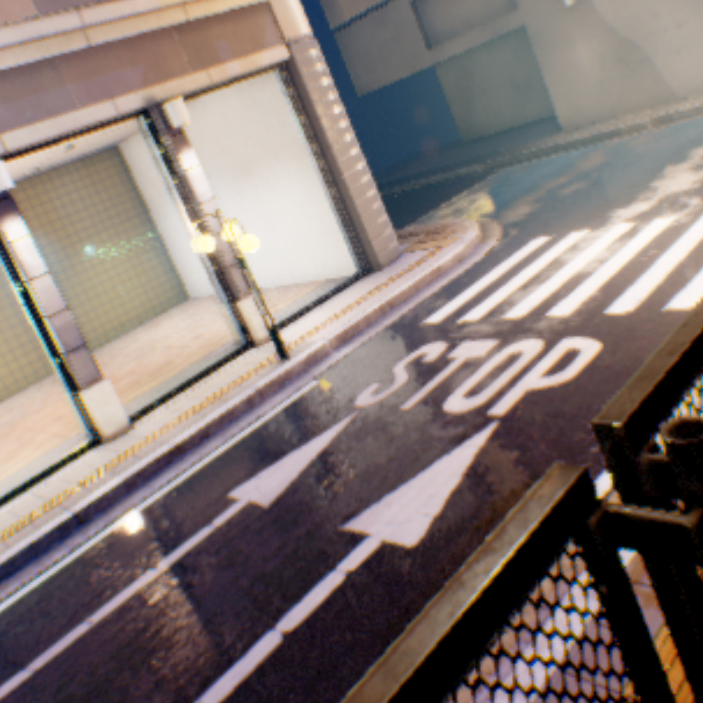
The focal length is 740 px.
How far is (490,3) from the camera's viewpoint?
20.9 m

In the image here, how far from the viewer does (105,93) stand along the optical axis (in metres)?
10.7

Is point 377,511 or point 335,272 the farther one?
point 335,272

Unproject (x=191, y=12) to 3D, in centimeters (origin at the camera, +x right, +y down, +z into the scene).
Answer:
(-259, -552, 1144)

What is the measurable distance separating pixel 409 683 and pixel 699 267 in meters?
8.55

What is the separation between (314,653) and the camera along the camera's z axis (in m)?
5.30

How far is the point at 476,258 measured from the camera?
12.8 meters

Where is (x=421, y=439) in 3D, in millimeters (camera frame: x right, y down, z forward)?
(692, 818, 7487)

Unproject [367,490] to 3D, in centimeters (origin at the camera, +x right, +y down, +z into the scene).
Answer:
(15, 122, 700)

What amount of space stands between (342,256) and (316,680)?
404 inches

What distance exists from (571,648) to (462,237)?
34.2 feet

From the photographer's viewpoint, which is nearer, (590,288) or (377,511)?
(377,511)

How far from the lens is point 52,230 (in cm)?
1750

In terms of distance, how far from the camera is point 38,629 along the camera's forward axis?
23.6 feet

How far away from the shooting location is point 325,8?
2500cm

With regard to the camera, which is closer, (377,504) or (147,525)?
(377,504)

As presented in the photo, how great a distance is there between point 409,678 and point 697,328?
1.02m

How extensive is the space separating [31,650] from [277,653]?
273 centimetres

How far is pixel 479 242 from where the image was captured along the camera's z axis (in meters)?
13.7

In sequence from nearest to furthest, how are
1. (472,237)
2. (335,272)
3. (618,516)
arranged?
(618,516) < (472,237) < (335,272)

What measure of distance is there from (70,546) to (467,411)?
4638mm

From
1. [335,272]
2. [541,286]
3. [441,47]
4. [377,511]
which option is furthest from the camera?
[441,47]

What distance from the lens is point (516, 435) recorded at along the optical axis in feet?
22.3
